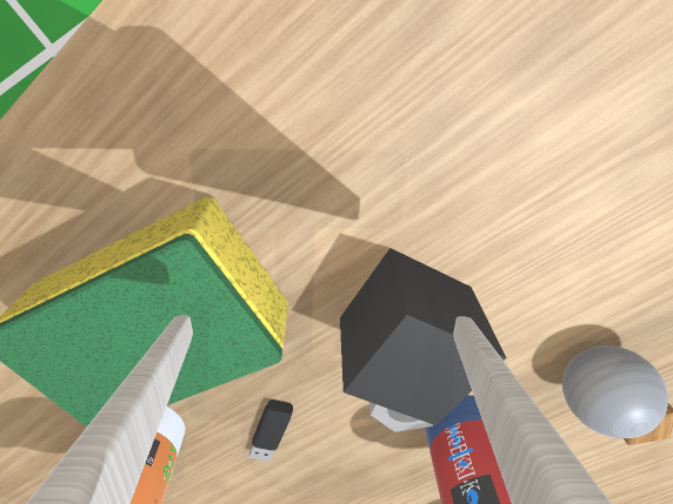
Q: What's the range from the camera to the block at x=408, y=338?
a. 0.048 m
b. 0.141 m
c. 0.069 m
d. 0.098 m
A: b
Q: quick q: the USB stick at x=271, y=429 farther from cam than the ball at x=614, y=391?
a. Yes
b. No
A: a
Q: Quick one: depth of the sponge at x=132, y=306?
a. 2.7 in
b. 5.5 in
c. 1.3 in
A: b
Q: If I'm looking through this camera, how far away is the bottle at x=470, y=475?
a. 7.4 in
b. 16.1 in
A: a
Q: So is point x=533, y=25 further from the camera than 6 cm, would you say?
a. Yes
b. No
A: a
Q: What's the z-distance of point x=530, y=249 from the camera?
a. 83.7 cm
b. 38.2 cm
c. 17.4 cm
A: c
